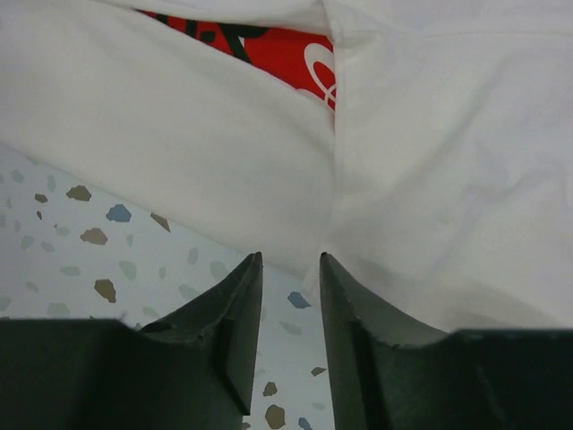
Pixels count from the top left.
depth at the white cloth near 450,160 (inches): 7.5
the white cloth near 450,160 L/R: right
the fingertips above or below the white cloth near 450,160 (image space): below
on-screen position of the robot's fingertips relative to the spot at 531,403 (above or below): above
